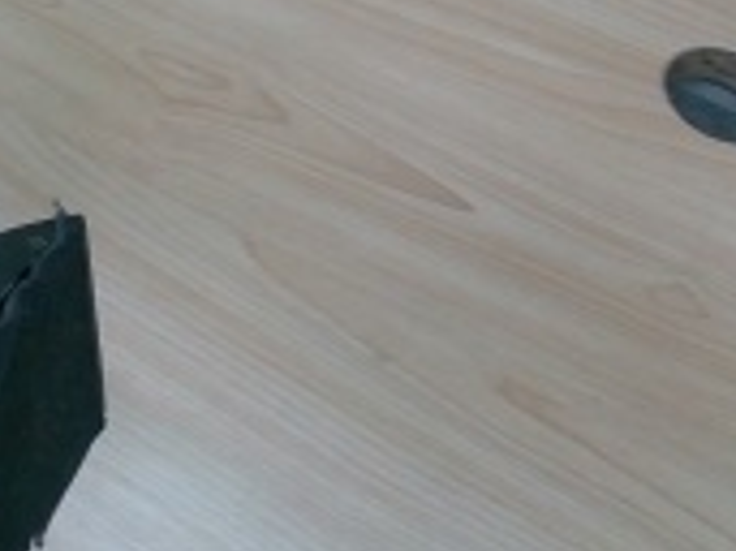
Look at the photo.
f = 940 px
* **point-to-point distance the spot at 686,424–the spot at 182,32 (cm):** 22
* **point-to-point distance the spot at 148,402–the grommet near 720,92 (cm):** 23
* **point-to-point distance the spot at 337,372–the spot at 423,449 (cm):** 3
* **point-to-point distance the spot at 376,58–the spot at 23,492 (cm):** 28
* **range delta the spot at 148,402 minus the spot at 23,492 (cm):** 19
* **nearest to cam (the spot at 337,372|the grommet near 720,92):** spot at 337,372
